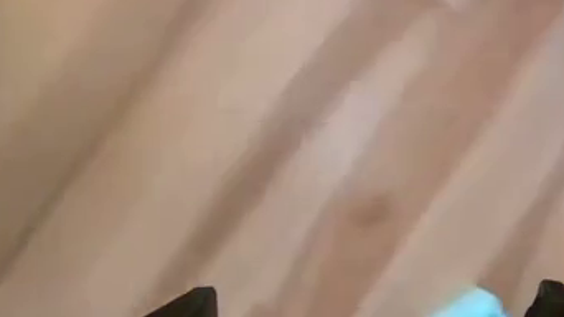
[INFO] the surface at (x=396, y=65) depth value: 25 centimetres
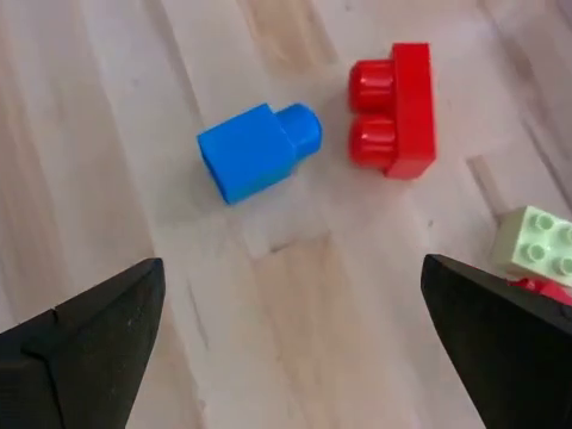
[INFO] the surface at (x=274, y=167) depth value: 18 centimetres
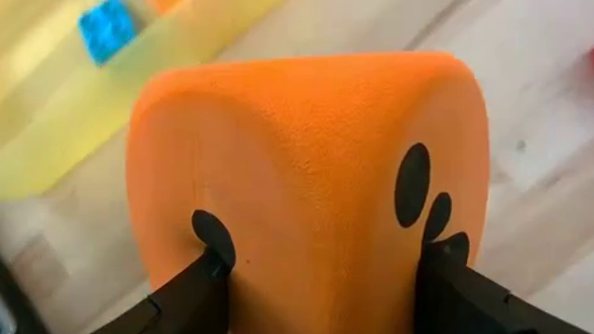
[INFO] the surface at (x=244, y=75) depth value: 9 centimetres
